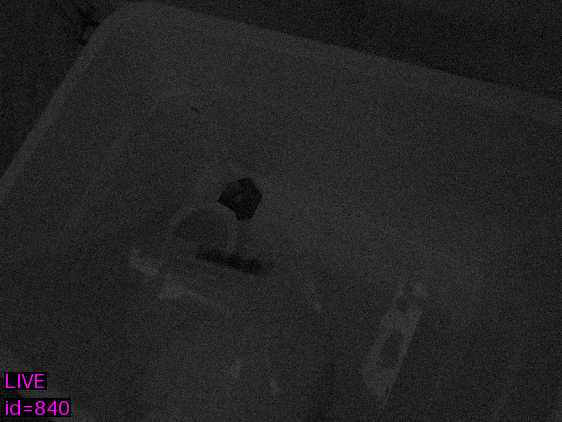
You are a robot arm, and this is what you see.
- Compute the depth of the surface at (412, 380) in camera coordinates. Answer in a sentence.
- It's 33.2 cm away.
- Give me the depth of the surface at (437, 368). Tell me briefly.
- 33.2 cm from the camera.
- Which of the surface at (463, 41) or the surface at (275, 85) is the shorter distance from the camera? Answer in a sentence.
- Pretty sure it's the surface at (275, 85).
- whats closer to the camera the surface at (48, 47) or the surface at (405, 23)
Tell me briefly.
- The surface at (405, 23), I think.
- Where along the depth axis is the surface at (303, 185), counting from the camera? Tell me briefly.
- Estimated at 39.1 cm.
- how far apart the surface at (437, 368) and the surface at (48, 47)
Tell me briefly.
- Straight line: 60.5 cm.
